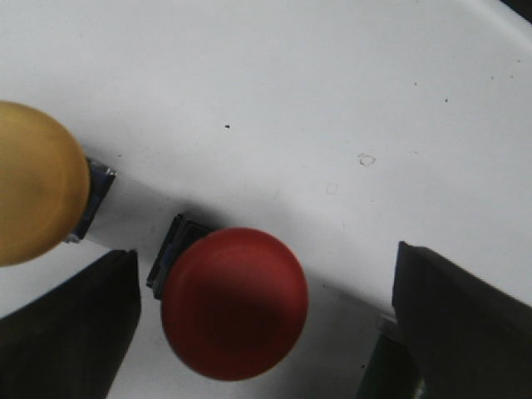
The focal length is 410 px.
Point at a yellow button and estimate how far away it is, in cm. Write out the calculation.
Location: (45, 178)
Edge pixels: (44, 114), (44, 252)
Size in the image = 252 - 114 = 138 px
Actual size: about 3.3 cm
Depth = focal length * actual size / size in the image = 410 * 3.3 / 138 = 9.8 cm
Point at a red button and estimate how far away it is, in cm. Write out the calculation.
Location: (235, 297)
Edge pixels: (181, 357), (288, 250)
Size in the image = sqrt((288 - 181)^2 + (357 - 250)^2) = 151 px
Actual size: about 3.8 cm
Depth = focal length * actual size / size in the image = 410 * 3.8 / 151 = 10.3 cm
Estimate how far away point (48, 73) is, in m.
0.164
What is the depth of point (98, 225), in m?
0.167
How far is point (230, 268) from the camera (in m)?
0.105
